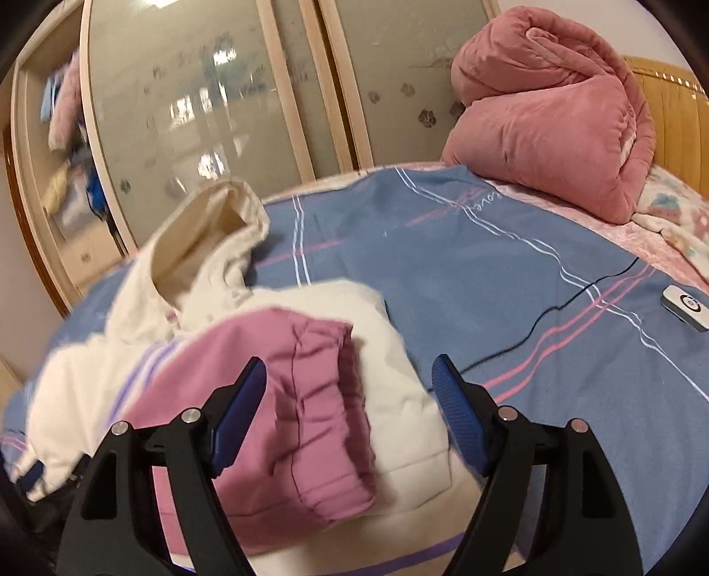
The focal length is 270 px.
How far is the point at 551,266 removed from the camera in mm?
267

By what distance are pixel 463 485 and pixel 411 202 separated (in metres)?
0.540

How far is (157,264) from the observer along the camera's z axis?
0.319 meters

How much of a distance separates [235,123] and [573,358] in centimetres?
105.6

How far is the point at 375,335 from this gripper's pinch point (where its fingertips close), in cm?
6.6

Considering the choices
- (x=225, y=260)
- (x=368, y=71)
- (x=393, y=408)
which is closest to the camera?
(x=393, y=408)

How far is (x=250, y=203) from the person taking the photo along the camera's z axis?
0.468 metres

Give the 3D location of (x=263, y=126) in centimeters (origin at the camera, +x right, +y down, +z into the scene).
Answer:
(-30.9, -57.1, 79.8)

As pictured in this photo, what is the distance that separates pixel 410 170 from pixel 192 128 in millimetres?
768

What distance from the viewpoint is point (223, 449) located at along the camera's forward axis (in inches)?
2.48

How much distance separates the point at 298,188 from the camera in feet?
2.934

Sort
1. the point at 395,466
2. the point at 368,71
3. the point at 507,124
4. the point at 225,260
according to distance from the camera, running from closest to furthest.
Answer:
the point at 395,466 → the point at 225,260 → the point at 507,124 → the point at 368,71

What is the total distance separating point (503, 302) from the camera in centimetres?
24.6

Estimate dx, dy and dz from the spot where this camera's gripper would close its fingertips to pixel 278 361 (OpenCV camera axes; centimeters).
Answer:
(-3.9, 0.1, 0.4)

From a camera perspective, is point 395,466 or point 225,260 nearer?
point 395,466

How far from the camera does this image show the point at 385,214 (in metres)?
0.534

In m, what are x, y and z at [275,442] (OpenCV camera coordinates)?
(-0.032, 0.065, 0.098)

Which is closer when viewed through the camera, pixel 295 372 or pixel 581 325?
pixel 295 372

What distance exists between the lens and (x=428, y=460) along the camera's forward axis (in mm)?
117

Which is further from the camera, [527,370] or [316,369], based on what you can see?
[527,370]

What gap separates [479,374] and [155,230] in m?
1.153

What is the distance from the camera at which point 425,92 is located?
84.9 centimetres

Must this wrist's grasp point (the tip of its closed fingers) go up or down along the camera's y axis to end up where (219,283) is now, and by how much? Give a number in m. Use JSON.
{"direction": "up", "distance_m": 0.043}

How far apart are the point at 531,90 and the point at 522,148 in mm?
190

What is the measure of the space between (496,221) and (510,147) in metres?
0.254

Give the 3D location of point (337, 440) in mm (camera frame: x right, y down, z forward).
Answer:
(-6, 63, 100)

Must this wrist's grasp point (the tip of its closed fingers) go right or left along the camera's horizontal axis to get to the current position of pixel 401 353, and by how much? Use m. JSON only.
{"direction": "right", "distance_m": 0.033}
